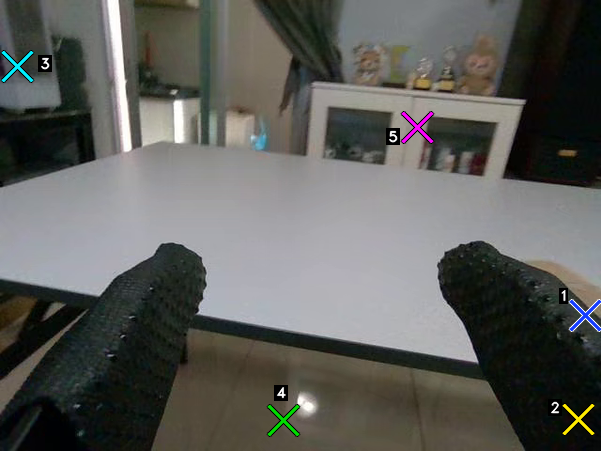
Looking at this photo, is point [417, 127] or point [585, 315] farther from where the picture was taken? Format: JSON {"estimate": "point [417, 127]"}
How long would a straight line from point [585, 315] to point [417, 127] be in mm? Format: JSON {"estimate_mm": 1225}
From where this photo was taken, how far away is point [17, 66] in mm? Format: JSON {"estimate_mm": 1118}
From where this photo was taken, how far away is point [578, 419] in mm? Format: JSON {"estimate_mm": 64}
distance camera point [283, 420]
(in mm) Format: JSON {"estimate_mm": 931}
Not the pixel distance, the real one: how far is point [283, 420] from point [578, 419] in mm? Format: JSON {"estimate_mm": 981}
